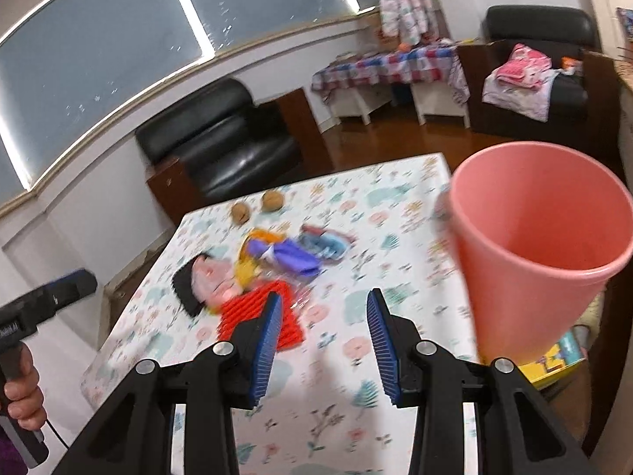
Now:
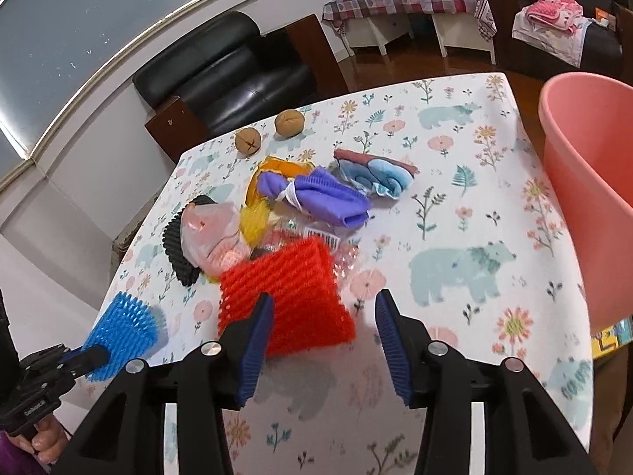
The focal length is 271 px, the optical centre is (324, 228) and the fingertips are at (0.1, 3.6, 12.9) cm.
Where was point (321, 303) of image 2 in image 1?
[286, 324]
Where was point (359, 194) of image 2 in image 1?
[314, 256]
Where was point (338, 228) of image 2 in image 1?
[299, 277]
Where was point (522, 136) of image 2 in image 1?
[439, 207]
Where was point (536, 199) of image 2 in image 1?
[437, 253]
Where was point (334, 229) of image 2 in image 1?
[296, 277]
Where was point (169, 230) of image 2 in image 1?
[179, 275]
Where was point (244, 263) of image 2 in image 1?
[237, 297]
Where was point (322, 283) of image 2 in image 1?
[287, 311]
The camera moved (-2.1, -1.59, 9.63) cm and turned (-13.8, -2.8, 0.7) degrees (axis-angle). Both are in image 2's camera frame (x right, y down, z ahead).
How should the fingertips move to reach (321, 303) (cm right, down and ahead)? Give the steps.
Match in image 1: (286, 324)
Lens distortion: too large to triangulate
Estimated depth ≈ 12.8 cm
Right of the camera ≈ -0.1 cm
Down from the camera ≈ 3.7 cm
From the fingertips = (right, down, depth) − fingertips = (-0.1, 3.7, 12.8) − (0.1, 3.6, 12.9) = (-0.2, 0.1, -0.1) cm
Is that point where the fingertips would close? yes
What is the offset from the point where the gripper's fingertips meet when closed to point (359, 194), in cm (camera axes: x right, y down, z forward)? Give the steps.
Match in image 1: (314, 256)
Lens distortion: small
With the camera's turn undone = (314, 256) rotated by (13.8, 2.8, -0.7) degrees = (327, 190)
Parallax in x = 327 − 359 = -32 px
Pixels from centre = 327 − 324 = 3 px
Depth = (focal length × move right − pixels from centre × move ahead) ÷ parallax = (271 × (-2.1) − 3 × 9.63) ÷ (-32) = (-569.1 − 28.89) ÷ (-32) = -597.99 ÷ (-32) = 18.7 cm
Right of the camera = (x − centre x) × depth ÷ focal length = (359 − 324) × 18.7 ÷ 271 = 2.4 cm
Down from the camera = (y − centre y) × depth ÷ focal length = (194 − 228) × 18.7 ÷ 271 = -2.3 cm
From the fingertips = (right, down, depth) − fingertips = (2.4, -2.3, 18.7) − (0.1, 3.6, 12.9) = (2.3, -5.9, 5.8) cm
Is that point where the fingertips would close? no
